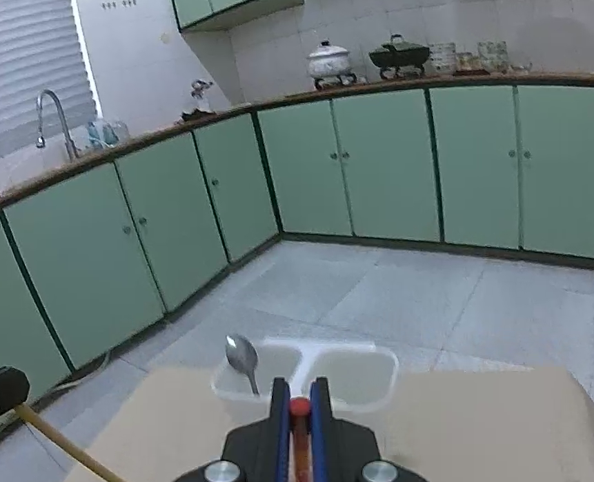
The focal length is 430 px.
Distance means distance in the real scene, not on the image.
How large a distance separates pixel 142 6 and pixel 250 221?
4.739 feet

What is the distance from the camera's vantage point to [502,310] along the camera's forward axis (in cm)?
134.8

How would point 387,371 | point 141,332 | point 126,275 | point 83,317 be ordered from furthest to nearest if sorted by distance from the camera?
1. point 141,332
2. point 126,275
3. point 83,317
4. point 387,371

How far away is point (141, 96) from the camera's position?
2165 millimetres

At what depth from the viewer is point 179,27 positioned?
90.20 inches

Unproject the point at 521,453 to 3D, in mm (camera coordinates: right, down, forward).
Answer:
(214, 195, 321)

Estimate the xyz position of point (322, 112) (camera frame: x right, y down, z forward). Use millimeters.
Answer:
(117, -600, 1912)

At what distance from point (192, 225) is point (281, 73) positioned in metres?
1.263

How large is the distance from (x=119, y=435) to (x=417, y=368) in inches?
37.49

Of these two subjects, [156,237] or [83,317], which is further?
[156,237]

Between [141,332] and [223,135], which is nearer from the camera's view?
[141,332]

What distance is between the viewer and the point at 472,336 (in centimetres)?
127.1

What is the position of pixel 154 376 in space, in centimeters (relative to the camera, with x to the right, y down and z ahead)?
(-20.5, 19.1, 56.1)

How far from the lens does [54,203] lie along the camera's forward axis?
4.374 feet

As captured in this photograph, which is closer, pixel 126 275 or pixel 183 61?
pixel 126 275

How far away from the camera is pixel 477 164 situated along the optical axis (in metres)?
1.586

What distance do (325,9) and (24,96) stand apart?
1.668m

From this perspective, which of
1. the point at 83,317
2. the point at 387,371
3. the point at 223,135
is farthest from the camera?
the point at 223,135

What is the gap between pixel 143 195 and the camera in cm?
161.9

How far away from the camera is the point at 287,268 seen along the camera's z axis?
2039 mm

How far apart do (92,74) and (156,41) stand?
47.0 cm

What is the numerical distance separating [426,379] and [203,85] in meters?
2.308

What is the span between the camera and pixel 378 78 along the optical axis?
7.179 ft
